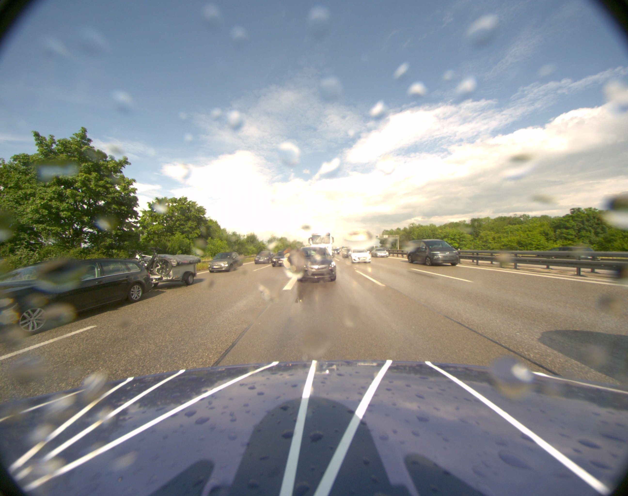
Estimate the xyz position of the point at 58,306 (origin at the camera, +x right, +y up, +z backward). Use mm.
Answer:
(-5524, -1212, -4738)

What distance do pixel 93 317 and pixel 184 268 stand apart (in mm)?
3988

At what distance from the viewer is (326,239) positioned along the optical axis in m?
27.3

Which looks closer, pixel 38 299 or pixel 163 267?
pixel 38 299

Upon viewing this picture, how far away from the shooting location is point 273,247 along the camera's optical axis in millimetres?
71855

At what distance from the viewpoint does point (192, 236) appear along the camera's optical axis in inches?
1194

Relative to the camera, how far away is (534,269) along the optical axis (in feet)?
43.3

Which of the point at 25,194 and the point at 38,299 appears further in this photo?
the point at 25,194

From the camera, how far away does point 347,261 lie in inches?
932

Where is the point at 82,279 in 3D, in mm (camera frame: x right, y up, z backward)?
(-7154, -903, -6767)

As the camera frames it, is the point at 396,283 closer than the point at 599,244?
Yes

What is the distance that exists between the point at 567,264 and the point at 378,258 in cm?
1963

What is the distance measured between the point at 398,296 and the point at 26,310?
8.76m

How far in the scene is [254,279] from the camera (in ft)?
40.5

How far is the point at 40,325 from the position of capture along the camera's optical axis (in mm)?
4482

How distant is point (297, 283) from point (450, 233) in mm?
76508

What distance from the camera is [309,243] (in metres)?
25.4

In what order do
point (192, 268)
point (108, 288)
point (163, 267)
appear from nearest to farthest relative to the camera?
point (108, 288)
point (163, 267)
point (192, 268)

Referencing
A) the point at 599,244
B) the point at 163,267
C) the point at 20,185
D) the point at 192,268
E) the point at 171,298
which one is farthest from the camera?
the point at 599,244

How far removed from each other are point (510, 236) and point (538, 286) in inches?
2900

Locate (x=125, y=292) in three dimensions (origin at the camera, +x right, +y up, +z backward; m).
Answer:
(-5.60, -1.25, -6.52)

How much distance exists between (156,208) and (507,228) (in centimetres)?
8840

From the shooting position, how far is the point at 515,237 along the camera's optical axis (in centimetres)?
5552
